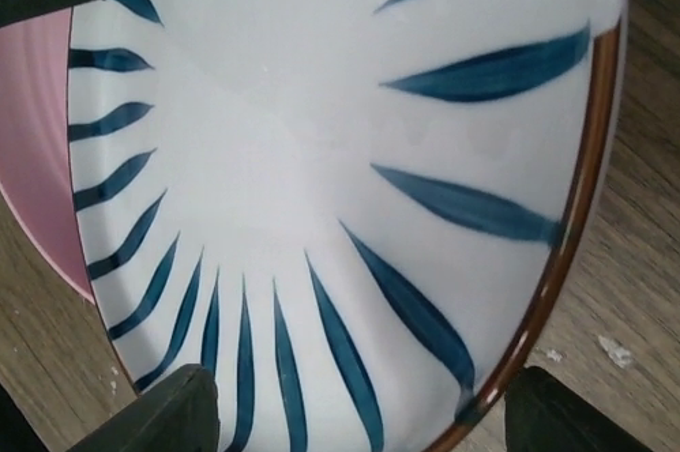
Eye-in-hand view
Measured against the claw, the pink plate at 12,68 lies left.
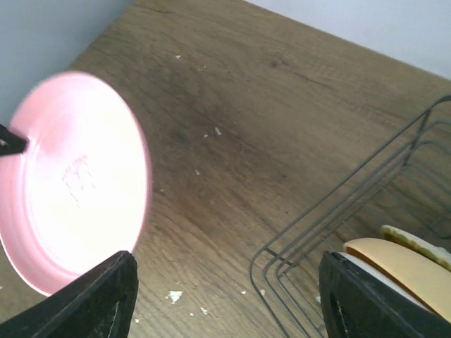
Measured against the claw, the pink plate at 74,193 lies left.
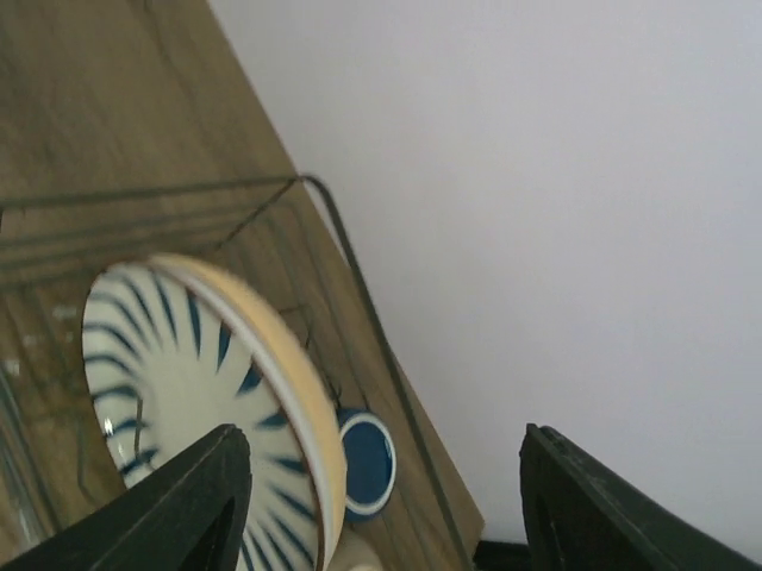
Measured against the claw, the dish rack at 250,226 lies left.
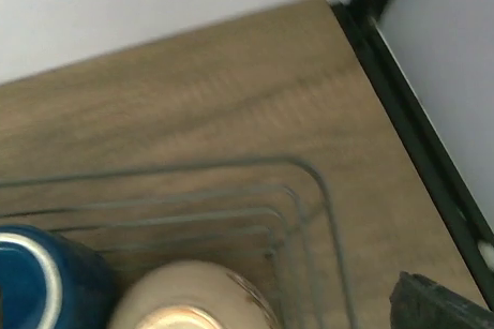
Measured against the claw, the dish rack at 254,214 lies right.
